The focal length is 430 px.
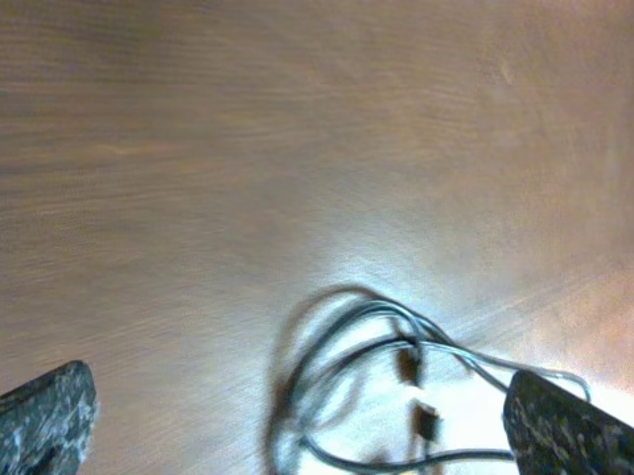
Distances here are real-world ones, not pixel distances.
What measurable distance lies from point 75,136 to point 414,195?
0.197m

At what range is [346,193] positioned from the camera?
248 mm

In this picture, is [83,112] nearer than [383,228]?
Yes

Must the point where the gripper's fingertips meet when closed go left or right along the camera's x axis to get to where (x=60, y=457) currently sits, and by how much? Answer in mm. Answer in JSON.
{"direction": "left", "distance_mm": 47}

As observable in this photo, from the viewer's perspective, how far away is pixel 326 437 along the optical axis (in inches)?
10.51

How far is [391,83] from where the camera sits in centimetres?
25.6

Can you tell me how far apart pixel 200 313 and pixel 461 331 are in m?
0.221

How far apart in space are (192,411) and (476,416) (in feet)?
0.883

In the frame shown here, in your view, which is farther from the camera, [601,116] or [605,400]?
[605,400]

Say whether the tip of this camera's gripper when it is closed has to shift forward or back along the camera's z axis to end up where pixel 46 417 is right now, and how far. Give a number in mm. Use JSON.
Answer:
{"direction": "back", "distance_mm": 19}

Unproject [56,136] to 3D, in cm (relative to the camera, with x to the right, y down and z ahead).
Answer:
(-9.8, -3.8, 15.8)

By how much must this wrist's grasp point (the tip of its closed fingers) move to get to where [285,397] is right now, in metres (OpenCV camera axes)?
(-0.015, 0.057, 0.148)

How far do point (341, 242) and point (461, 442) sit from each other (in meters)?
0.235

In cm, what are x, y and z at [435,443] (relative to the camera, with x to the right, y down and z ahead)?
(9.3, 16.3, 33.9)

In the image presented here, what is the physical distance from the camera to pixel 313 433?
0.260 metres

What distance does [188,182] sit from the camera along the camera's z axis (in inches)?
7.53

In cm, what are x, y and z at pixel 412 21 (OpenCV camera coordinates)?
(5.8, -13.0, 25.9)

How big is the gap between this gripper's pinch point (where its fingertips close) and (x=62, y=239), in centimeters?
12.3

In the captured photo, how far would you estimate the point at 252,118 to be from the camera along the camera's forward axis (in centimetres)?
20.5

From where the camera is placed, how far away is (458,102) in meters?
0.296

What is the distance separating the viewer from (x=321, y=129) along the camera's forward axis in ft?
0.756

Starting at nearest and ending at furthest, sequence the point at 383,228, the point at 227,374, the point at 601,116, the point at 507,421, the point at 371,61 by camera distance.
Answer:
the point at 507,421, the point at 227,374, the point at 371,61, the point at 383,228, the point at 601,116

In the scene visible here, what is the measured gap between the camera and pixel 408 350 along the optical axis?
11.93 inches

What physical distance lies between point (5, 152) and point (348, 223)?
166 millimetres

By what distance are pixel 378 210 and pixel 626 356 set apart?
1.796ft

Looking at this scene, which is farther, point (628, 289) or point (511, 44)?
point (628, 289)

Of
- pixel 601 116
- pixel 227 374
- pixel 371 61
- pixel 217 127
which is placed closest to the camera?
pixel 217 127
